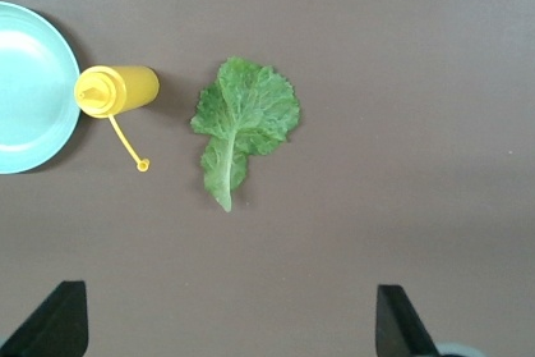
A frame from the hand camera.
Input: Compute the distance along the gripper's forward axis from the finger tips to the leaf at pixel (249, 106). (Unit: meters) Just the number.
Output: 0.413
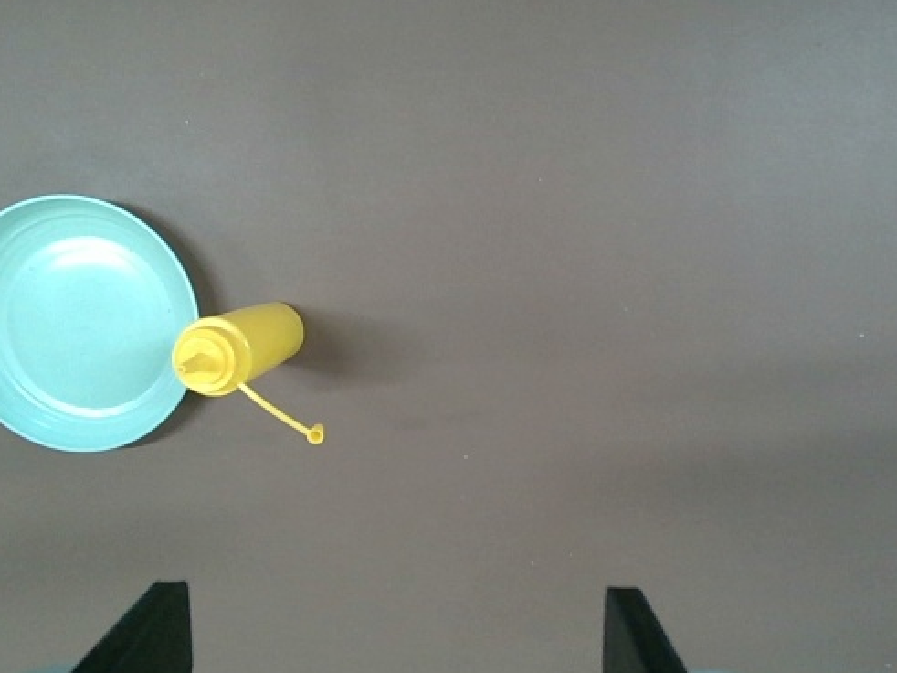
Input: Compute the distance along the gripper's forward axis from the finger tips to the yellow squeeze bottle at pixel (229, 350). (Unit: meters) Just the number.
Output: 0.251
